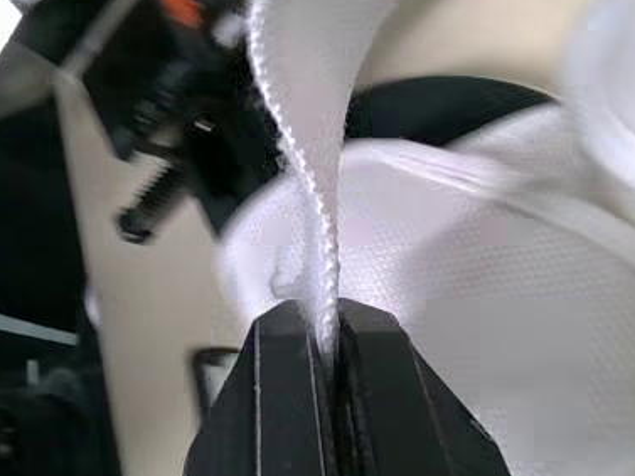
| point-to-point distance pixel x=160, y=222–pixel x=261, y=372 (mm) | 149 |
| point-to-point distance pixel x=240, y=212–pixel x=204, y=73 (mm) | 37 |
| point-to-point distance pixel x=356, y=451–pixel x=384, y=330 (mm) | 16 |
